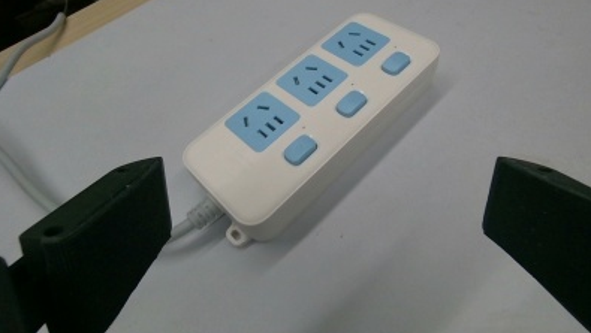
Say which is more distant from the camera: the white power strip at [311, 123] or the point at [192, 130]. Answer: the point at [192, 130]
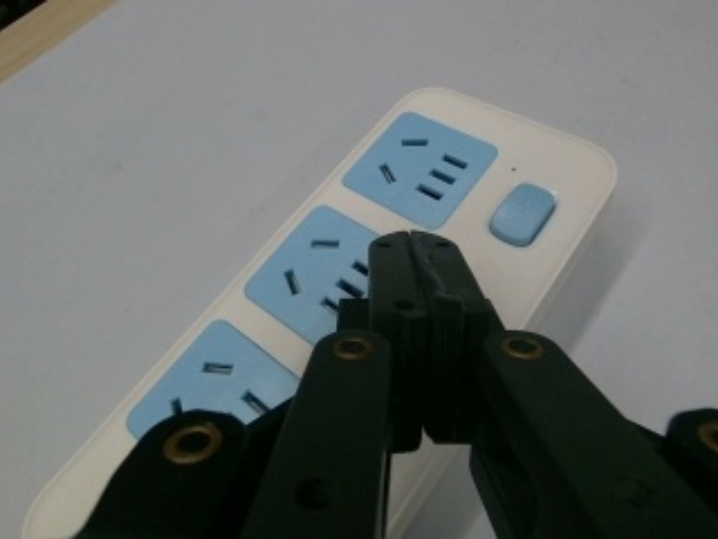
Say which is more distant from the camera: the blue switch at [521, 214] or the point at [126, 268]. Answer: the point at [126, 268]
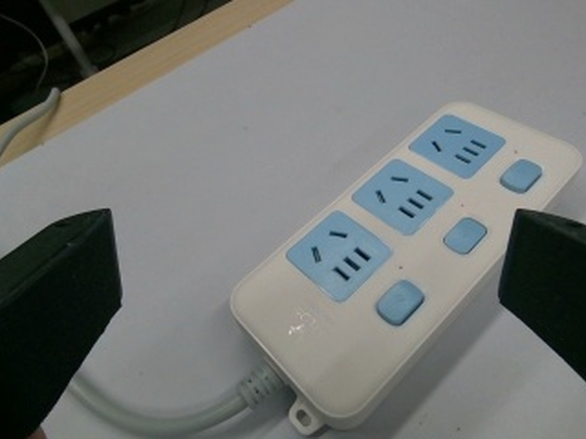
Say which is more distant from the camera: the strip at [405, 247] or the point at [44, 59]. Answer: the point at [44, 59]
